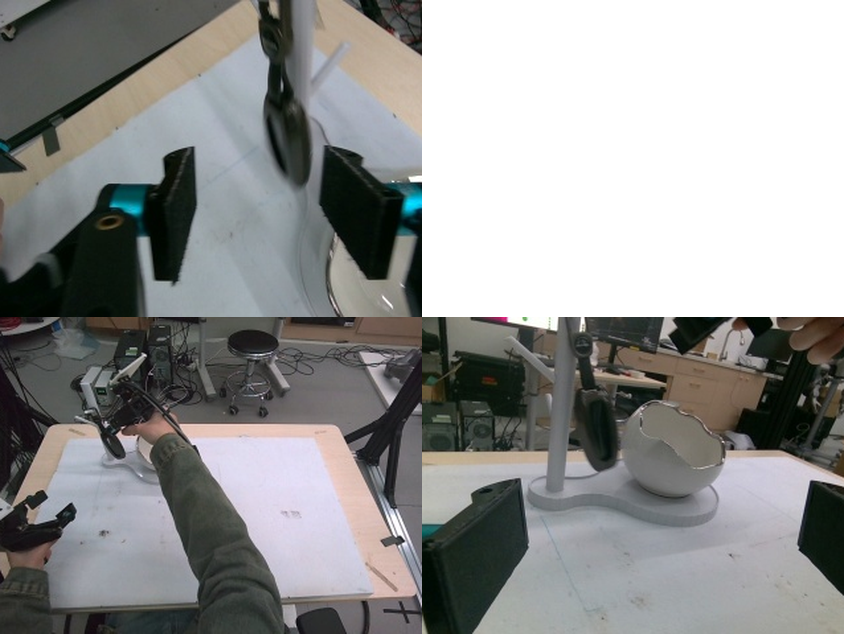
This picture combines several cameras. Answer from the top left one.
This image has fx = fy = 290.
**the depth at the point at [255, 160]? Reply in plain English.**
The distance between the camera and the point at [255, 160] comes out to 30.2 cm.

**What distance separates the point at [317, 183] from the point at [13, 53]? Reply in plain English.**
The Euclidean distance from the point at [317, 183] to the point at [13, 53] measures 166.8 cm.

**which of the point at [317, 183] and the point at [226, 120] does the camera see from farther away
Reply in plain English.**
Comparing how far the point at [317, 183] and the point at [226, 120] are from the camera, the farther is the point at [226, 120].

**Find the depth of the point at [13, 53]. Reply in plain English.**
The depth of the point at [13, 53] is 144.3 cm.

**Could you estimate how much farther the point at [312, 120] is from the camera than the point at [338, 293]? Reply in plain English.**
Along the optical axis, the point at [312, 120] is offset behind the point at [338, 293] by 7.7 cm.

